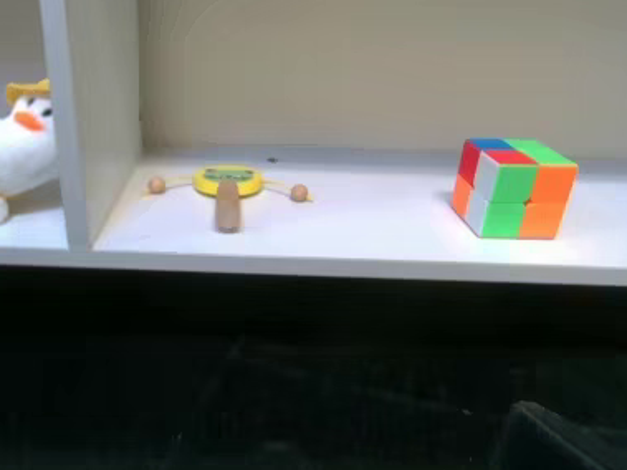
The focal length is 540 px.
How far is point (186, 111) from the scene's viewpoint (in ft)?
1.50

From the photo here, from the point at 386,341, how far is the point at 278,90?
223 mm

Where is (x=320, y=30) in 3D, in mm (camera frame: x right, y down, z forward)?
(4, -164, 440)

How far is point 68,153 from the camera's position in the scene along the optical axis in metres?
0.27

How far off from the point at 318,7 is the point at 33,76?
9.17 inches

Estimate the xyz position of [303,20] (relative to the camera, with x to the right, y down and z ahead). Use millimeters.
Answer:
(-9, -171, 435)

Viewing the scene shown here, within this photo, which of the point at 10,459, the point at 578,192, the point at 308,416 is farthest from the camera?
the point at 578,192

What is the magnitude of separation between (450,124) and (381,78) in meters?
0.08

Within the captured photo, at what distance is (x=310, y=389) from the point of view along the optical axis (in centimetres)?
34.4

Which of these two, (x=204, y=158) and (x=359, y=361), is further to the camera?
(x=204, y=158)

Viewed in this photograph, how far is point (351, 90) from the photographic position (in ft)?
1.53

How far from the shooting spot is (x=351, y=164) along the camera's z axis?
45.7 centimetres

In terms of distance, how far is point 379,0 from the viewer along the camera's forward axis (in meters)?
0.44

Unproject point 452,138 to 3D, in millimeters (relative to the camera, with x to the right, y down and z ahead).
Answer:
(120, -85, 499)

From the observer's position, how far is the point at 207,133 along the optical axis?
1.534ft

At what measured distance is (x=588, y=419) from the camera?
0.35 m

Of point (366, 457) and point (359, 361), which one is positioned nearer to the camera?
point (366, 457)

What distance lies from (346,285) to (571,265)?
6.88 inches

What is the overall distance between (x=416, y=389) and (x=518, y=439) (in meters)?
0.27

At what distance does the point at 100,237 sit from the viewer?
1.016 ft

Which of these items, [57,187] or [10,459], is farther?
[57,187]

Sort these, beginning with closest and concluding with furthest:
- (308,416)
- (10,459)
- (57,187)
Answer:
(10,459), (308,416), (57,187)

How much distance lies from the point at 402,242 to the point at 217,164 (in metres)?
0.17
